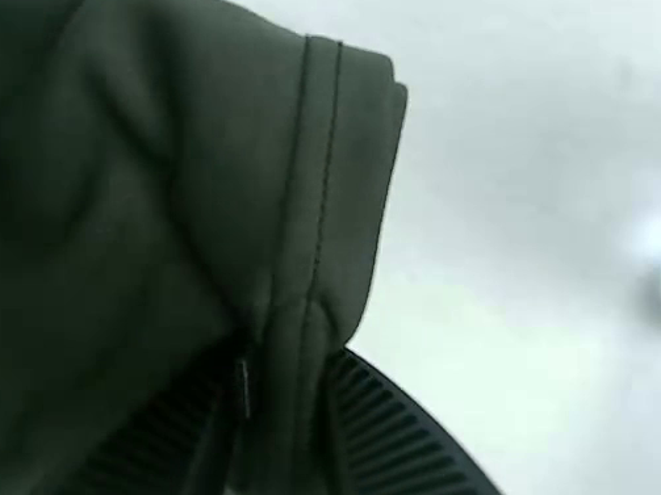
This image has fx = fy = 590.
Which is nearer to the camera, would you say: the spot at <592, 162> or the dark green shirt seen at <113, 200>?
The dark green shirt seen at <113, 200>.

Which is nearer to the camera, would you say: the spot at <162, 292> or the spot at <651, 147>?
The spot at <162, 292>.

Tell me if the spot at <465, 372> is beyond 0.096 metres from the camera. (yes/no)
Yes.

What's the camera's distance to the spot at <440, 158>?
Roughly 0.167 metres.

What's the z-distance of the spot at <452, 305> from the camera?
Roughly 0.178 metres.

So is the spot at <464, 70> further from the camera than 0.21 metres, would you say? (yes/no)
No.

